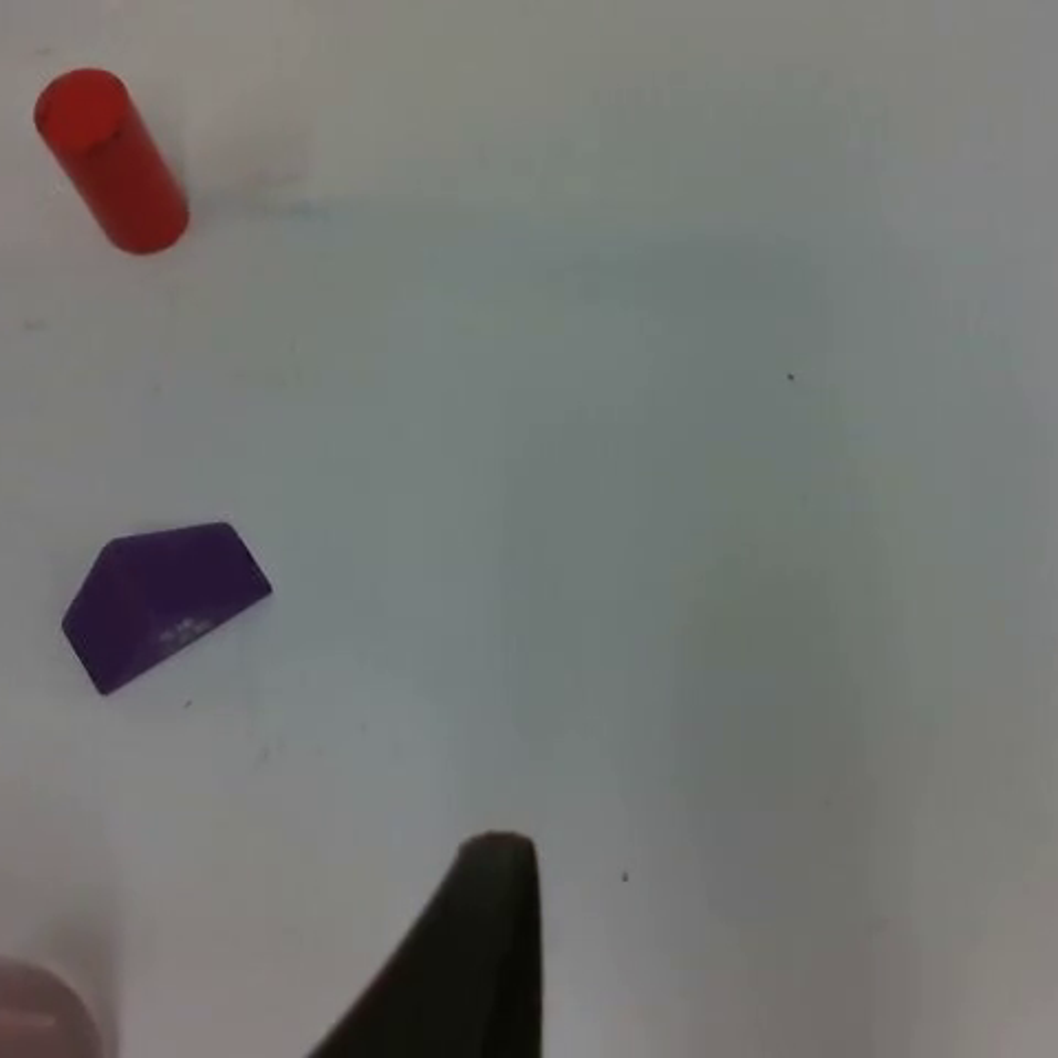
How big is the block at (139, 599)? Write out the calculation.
True size ≈ 5.9 cm
Endpoints: (71, 643), (238, 537)
Size in pixels = √((238 − 71)² + (643 − 537)²) = 198 px
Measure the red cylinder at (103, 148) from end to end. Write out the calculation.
True size ≈ 6.3 cm
Endpoints: (63, 76), (160, 249)
Size in pixels = √((160 − 63)² + (249 − 76)²) = 198 px
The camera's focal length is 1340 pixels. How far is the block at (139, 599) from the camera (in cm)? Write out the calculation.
Distance = focal length × true size / size in pixels = 1340 × 5.9 / 198 = 39.9 cm
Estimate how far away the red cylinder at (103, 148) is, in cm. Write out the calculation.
Distance = focal length × true size / size in pixels = 1340 × 6.3 / 198 = 42.6 cm
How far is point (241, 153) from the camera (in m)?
0.48
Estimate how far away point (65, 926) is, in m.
0.39
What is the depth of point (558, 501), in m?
0.43
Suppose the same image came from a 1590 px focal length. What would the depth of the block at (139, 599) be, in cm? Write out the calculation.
Distance = focal length × true size / size in pixels = 1590 × 5.9 / 198 = 47.4 cm
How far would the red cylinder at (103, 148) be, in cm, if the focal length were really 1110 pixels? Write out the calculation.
Distance = focal length × true size / size in pixels = 1110 × 6.3 / 198 = 35.3 cm
